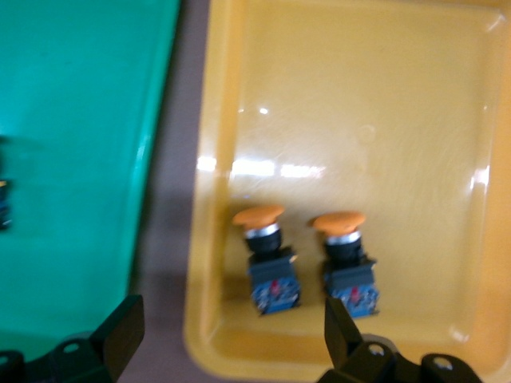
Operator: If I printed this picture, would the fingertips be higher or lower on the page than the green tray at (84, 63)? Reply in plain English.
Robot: The fingertips are lower in the picture.
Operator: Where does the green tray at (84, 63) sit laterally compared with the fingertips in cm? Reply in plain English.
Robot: 13 centimeters left.
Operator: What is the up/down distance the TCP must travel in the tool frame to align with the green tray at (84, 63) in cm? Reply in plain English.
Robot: Shift 15 centimeters up to line up.
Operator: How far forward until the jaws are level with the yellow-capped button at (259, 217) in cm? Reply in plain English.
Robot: 7 centimeters or so.
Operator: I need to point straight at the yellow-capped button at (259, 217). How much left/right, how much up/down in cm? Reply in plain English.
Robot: You'd go 1 centimeter right and 3 centimeters up.
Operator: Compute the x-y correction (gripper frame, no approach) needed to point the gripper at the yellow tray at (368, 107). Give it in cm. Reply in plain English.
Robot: The move is 10 centimeters right and 12 centimeters up.
